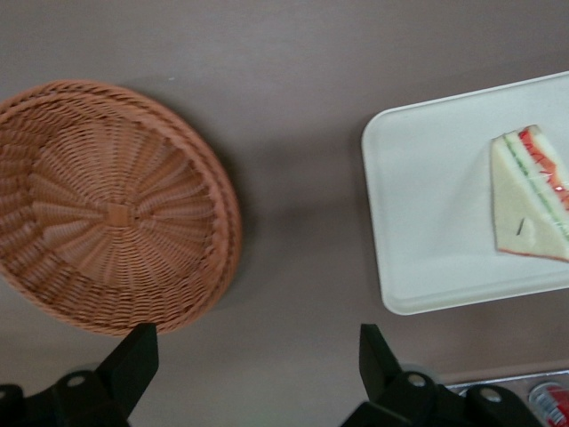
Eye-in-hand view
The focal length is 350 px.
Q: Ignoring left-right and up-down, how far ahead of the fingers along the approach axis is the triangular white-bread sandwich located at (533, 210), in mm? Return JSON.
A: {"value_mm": 194}
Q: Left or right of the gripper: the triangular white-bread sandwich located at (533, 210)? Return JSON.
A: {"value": "right"}
